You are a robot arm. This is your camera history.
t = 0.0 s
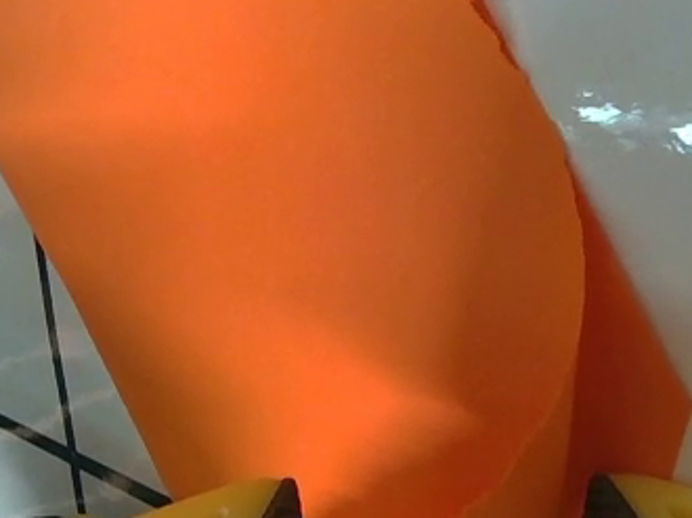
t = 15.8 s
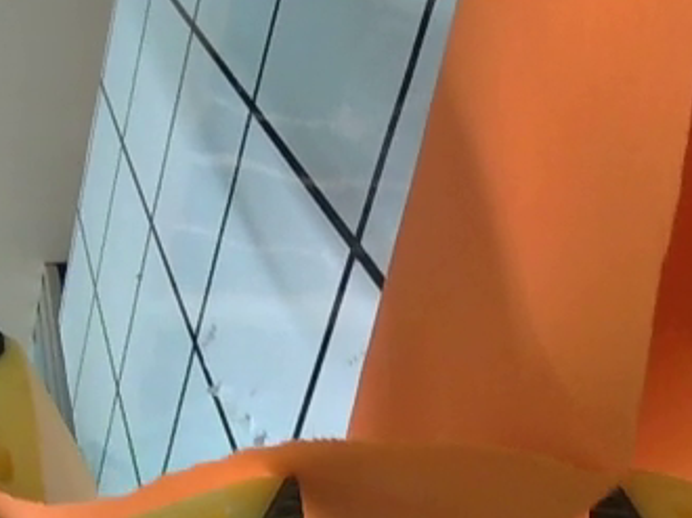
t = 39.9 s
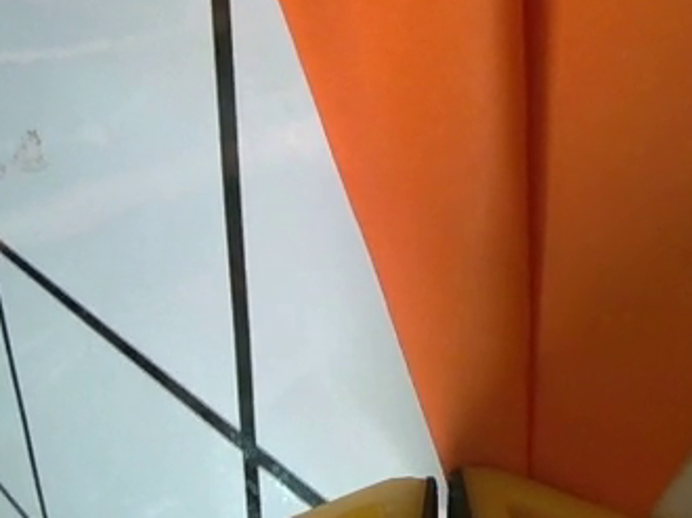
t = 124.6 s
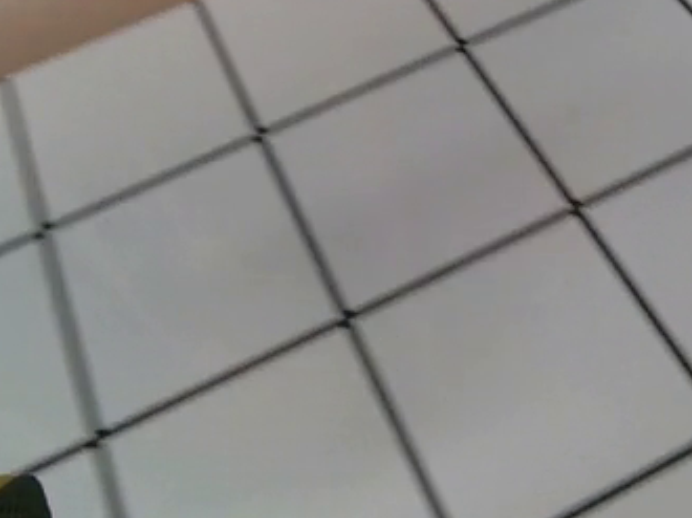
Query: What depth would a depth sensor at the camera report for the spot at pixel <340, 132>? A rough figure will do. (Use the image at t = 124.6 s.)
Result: 36 cm
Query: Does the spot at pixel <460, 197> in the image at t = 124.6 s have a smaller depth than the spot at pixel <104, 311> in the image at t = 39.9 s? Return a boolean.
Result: false
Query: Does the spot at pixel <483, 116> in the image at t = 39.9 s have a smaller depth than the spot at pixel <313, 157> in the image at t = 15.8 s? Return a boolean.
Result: true
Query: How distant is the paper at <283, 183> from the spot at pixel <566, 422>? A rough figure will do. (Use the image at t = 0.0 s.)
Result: 5 cm
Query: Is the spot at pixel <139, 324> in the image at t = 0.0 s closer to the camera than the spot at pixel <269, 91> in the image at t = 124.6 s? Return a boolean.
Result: true
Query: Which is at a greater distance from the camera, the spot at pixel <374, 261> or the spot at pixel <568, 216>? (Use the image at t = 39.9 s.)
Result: the spot at pixel <374, 261>
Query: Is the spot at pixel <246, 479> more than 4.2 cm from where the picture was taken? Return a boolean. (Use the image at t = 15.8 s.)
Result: true
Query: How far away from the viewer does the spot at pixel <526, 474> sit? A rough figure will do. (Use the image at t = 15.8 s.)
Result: 8 cm
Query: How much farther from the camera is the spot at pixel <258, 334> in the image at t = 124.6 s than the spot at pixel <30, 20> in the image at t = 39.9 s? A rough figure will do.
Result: 18 cm
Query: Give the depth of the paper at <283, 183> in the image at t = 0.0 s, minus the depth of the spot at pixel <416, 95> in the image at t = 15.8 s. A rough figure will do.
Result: -8 cm
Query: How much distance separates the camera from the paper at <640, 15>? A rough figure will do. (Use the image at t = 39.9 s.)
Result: 6 cm
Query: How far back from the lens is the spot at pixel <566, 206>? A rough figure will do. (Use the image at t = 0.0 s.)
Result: 9 cm
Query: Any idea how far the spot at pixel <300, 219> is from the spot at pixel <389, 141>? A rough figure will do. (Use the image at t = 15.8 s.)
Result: 5 cm
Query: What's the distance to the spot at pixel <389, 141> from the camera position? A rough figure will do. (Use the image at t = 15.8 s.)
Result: 20 cm
